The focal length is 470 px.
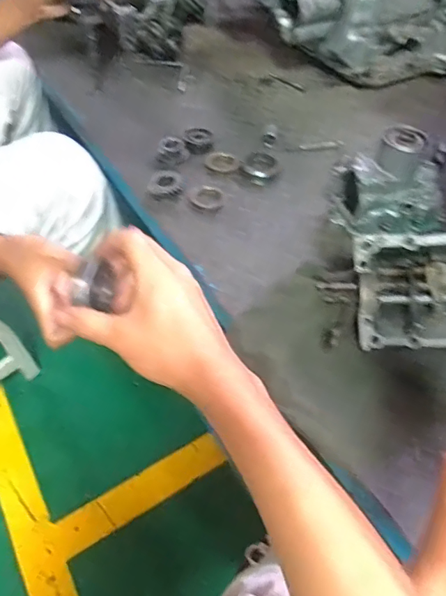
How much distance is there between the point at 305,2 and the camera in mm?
879

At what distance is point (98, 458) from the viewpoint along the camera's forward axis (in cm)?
126.2

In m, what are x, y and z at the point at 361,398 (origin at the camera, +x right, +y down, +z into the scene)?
(0.160, 0.117, 0.543)

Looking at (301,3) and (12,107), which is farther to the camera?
(12,107)

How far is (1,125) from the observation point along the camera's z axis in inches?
39.97

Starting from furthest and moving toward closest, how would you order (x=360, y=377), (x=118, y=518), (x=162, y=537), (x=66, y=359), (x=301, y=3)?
1. (x=66, y=359)
2. (x=118, y=518)
3. (x=162, y=537)
4. (x=301, y=3)
5. (x=360, y=377)

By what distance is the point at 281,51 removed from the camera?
3.821ft

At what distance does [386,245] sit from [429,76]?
31.01 inches

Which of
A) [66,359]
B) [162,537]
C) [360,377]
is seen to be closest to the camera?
[360,377]

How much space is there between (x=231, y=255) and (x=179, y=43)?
656mm

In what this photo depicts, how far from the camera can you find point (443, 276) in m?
0.561

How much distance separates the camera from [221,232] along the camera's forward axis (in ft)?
2.405

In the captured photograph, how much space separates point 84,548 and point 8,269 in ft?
2.620

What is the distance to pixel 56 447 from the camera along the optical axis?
4.217 feet

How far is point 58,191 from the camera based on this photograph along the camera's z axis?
0.766 metres

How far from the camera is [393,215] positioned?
696 millimetres

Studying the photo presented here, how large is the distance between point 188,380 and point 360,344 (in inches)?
12.22

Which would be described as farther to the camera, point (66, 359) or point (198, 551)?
point (66, 359)

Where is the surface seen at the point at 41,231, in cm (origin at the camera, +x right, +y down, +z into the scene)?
(-30.4, -11.1, 78.5)

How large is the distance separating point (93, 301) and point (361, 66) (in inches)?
35.08

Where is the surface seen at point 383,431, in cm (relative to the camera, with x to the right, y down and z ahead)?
(17.8, 14.8, 52.1)

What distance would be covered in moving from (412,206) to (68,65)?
77.8cm
